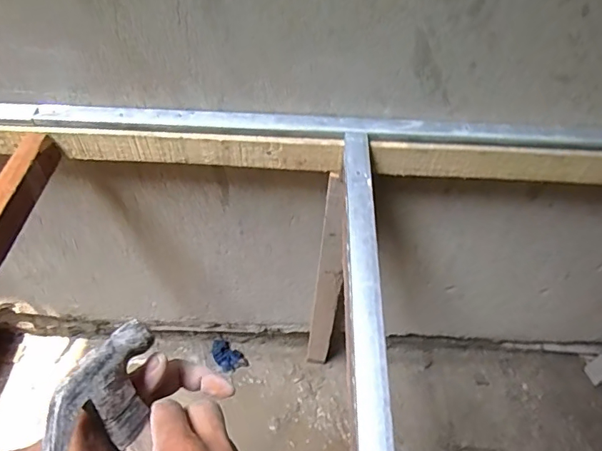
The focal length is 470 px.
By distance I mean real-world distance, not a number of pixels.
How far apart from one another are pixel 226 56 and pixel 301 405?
1.05 m

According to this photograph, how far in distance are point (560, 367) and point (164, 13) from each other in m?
1.40

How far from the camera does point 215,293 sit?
1228mm

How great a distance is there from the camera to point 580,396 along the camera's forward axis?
1347 mm

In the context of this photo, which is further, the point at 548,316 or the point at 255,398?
the point at 255,398

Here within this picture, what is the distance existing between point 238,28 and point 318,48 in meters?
0.12

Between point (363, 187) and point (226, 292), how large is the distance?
2.160 ft

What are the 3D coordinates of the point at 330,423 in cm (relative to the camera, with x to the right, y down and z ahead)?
(8.5, 56.6, 136.4)

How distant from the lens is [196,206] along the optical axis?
3.167 ft

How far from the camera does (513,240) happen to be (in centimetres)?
99.1

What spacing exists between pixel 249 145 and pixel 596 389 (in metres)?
1.25

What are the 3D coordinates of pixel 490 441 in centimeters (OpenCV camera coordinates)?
(51.7, 58.8, 131.2)

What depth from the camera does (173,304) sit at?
4.192 ft

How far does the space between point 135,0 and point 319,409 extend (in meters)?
1.16

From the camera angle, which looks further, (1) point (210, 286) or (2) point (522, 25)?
(1) point (210, 286)

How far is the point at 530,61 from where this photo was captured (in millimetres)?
669

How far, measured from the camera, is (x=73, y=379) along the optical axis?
284 mm

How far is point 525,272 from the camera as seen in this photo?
108.0 cm

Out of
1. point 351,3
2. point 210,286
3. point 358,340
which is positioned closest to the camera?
point 358,340

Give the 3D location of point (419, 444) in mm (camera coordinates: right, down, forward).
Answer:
(323, 599, 1313)

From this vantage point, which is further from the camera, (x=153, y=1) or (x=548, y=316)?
(x=548, y=316)

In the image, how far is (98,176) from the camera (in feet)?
3.01

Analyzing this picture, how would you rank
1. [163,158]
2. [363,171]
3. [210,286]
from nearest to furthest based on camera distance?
[363,171]
[163,158]
[210,286]
